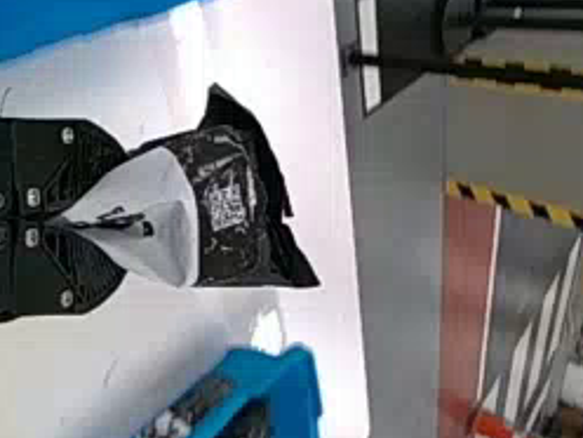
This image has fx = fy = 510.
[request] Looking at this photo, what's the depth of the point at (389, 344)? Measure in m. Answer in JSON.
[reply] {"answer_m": 2.774}
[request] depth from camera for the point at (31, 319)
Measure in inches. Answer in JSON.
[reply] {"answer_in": 13.2}
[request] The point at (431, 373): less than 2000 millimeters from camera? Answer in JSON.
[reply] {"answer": false}
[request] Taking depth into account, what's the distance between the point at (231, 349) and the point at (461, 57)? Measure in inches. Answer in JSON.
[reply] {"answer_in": 88.4}
